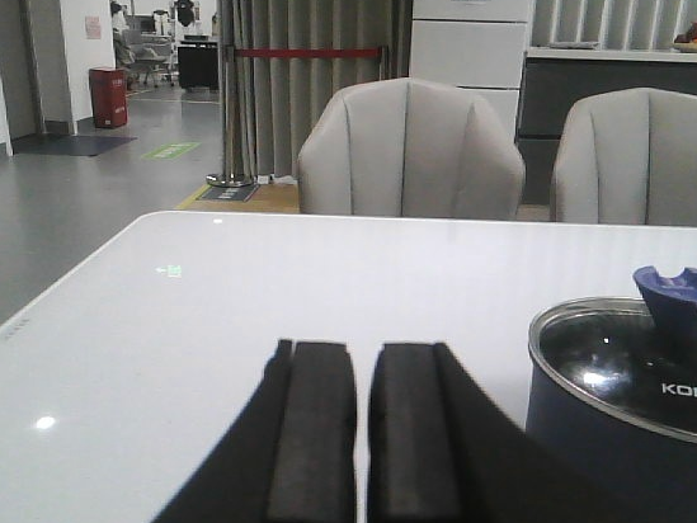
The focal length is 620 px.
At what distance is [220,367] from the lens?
52.3 cm

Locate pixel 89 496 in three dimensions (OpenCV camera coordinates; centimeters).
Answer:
(-15.3, 13.9, 38.5)

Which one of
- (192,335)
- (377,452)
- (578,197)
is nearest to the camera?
(377,452)

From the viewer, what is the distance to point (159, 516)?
0.07m

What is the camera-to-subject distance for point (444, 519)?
0.08 m

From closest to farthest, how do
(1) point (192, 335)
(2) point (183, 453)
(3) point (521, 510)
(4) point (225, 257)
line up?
(3) point (521, 510) < (2) point (183, 453) < (1) point (192, 335) < (4) point (225, 257)

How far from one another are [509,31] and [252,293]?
2.37 meters

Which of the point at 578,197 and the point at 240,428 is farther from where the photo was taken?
the point at 578,197

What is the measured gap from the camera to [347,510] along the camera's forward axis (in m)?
0.08

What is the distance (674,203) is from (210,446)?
117.0 centimetres

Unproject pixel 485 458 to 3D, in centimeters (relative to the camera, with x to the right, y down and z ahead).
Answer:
(1.8, 2.6, 8.4)

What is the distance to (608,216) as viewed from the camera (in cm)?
128.0

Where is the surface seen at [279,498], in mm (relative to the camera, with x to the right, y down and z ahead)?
(-9, 30, 82)

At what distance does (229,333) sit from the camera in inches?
22.68

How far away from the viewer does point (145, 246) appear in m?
0.77

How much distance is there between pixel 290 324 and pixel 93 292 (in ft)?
0.69

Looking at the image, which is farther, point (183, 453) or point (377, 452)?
point (183, 453)

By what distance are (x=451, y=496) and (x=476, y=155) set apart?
122.3 centimetres

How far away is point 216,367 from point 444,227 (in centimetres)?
45.2

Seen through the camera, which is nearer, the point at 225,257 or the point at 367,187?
the point at 225,257

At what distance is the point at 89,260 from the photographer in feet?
2.37

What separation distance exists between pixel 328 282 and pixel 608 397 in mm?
403

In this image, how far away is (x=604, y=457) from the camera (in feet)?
1.07
